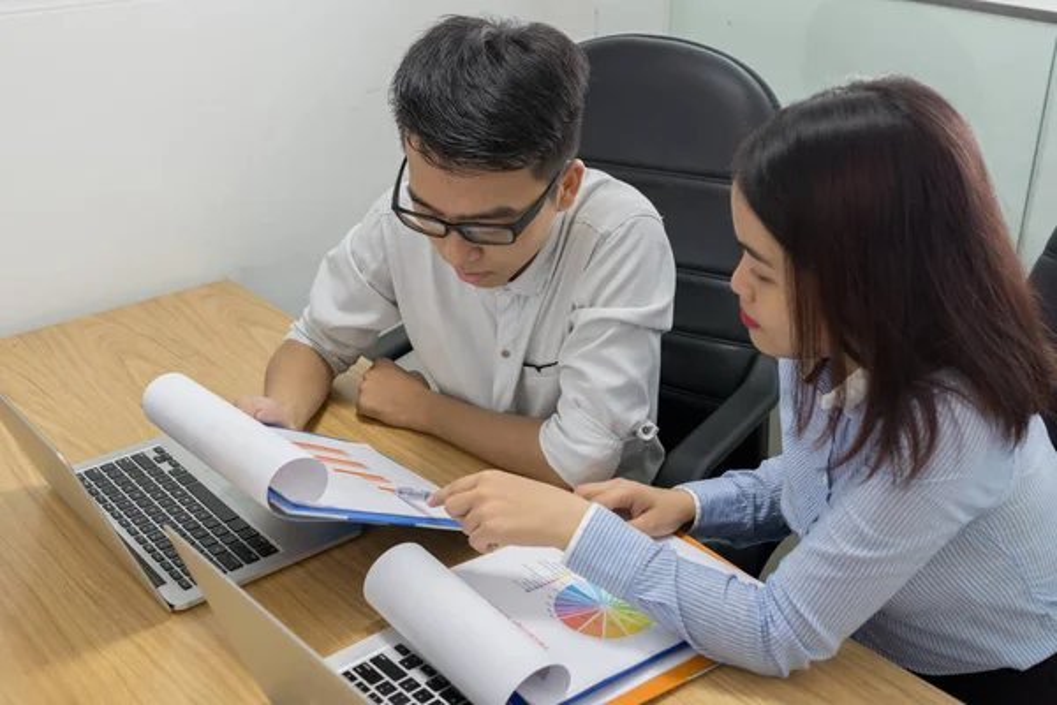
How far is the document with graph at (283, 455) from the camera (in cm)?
115.3
